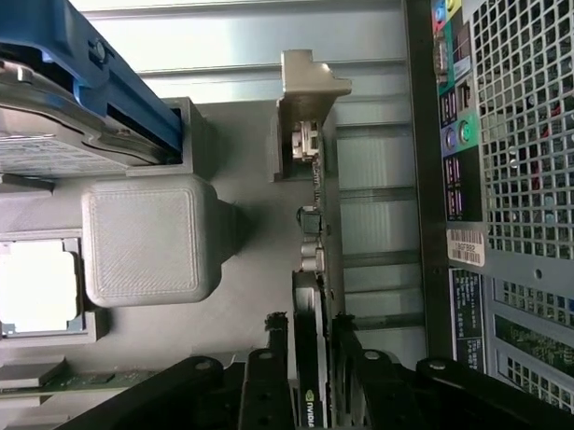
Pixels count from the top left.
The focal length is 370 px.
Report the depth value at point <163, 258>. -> 79mm
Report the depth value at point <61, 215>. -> 217mm
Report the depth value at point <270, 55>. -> 229mm
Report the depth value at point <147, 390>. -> 86mm
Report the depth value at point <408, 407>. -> 77mm
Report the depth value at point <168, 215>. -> 80mm
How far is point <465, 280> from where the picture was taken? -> 212mm
